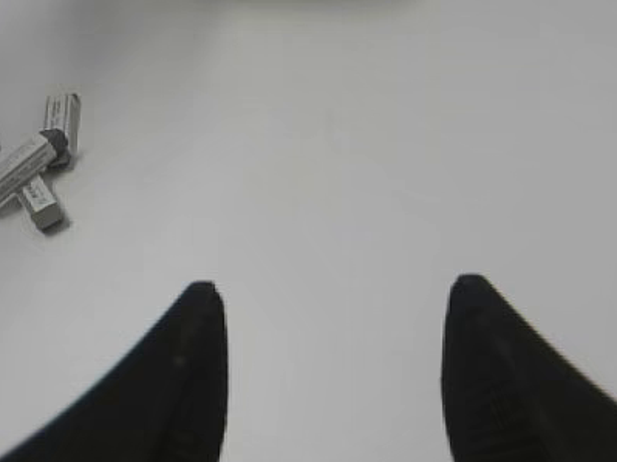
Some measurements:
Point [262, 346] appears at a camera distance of 14.9 inches.
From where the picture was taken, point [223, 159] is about 17.6 inches away.
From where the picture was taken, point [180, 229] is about 16.7 inches away.
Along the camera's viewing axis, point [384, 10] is 19.9 inches out.
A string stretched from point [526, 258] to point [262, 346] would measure 5.6 inches.
